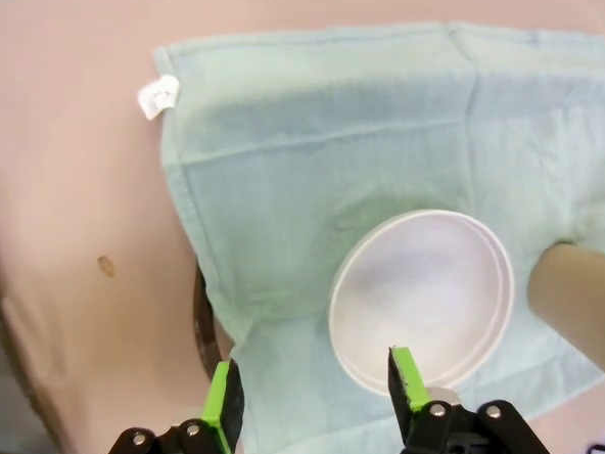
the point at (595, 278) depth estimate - 18.5 cm
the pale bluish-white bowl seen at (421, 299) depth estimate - 22.9 cm
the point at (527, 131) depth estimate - 23.1 cm
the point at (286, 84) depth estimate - 19.4 cm
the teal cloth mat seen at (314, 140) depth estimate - 21.3 cm
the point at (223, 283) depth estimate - 21.1 cm
